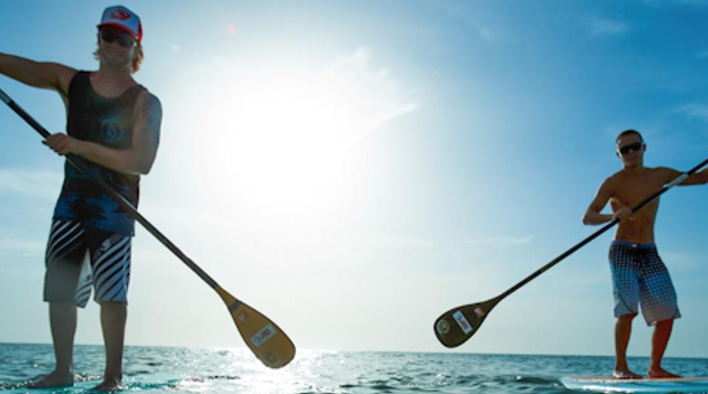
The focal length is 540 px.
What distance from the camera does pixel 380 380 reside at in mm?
8771

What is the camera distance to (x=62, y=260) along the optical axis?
4.26 meters

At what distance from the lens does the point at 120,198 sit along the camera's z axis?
424 cm

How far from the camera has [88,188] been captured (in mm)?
4277

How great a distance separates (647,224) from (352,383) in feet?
15.2

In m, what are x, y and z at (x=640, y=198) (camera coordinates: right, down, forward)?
(3.51, 0.05, 6.50)

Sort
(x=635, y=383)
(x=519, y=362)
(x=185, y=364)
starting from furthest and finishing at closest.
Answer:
(x=519, y=362) > (x=185, y=364) > (x=635, y=383)

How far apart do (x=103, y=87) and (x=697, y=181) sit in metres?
6.49

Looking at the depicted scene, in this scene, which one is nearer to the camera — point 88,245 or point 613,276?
point 88,245

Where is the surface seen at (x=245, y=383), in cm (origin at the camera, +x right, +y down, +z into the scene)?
(-139, 244, 695)

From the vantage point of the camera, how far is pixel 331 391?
647 cm

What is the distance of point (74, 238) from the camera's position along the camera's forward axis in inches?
168

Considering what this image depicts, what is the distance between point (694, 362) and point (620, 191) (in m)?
61.9

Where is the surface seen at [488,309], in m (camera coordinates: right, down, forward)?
(1.85, 1.56, 7.25)

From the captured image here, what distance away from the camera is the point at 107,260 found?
14.0ft

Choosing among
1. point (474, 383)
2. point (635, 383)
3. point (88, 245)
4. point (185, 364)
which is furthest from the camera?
point (185, 364)

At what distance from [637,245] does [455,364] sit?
19062 mm

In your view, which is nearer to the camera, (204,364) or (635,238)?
(635,238)

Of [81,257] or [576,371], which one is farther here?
[576,371]

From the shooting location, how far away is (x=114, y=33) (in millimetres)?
4406

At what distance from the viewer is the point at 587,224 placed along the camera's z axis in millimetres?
6690

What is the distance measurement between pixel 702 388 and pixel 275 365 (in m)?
4.06

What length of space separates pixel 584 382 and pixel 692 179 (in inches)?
110
